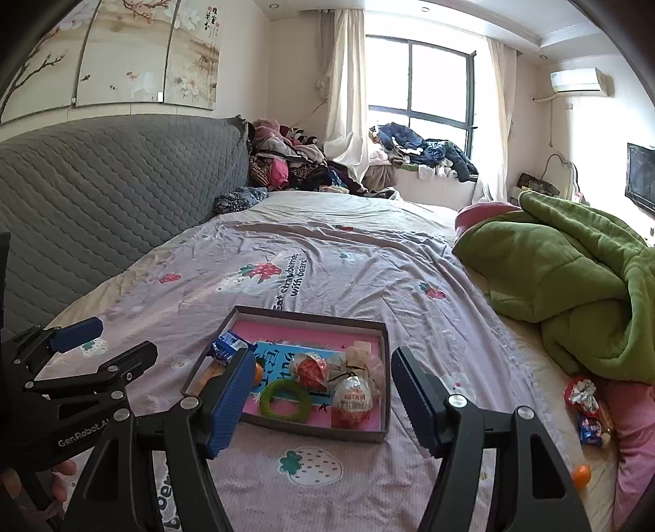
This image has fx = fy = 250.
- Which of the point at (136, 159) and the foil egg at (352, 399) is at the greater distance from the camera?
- Farther: the point at (136, 159)
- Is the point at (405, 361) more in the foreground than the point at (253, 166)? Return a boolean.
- true
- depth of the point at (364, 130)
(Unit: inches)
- I'd estimate 85.1 inches.
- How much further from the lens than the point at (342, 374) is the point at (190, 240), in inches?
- By about 18.6 inches.
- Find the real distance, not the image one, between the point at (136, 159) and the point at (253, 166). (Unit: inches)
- ~42.8 inches
